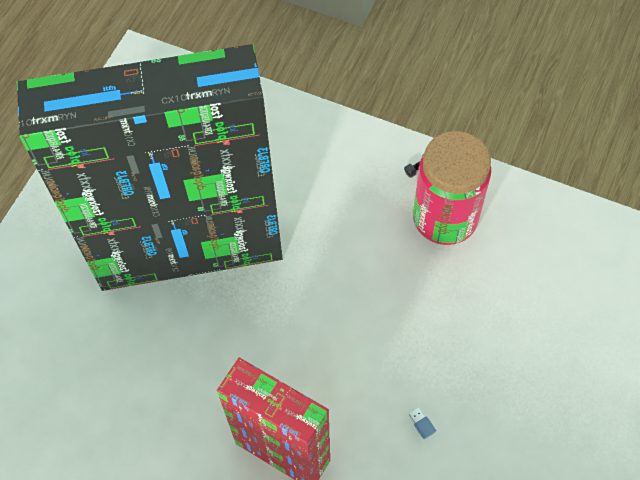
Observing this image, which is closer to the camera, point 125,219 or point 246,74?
point 246,74

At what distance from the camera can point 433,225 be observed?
1.06 meters

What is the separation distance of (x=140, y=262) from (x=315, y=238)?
197 mm

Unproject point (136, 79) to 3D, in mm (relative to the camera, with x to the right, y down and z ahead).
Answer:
(-153, -134, 823)

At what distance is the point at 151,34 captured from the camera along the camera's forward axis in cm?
227.5

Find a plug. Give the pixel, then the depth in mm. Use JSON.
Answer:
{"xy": [422, 423], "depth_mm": 996}

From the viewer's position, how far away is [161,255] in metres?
1.03

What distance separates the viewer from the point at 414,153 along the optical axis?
115.0cm

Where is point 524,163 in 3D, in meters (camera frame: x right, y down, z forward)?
(0.436, -0.163, 2.102)

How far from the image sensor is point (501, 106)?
2168 mm

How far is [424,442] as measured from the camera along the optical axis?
3.267ft

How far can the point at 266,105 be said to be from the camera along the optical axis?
1.18 meters

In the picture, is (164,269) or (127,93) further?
(164,269)

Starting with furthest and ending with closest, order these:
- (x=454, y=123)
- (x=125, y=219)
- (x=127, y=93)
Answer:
1. (x=454, y=123)
2. (x=125, y=219)
3. (x=127, y=93)

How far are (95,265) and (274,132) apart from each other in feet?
0.91

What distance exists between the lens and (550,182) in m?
1.13

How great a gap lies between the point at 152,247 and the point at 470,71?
136.3 cm

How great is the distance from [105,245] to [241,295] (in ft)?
0.54
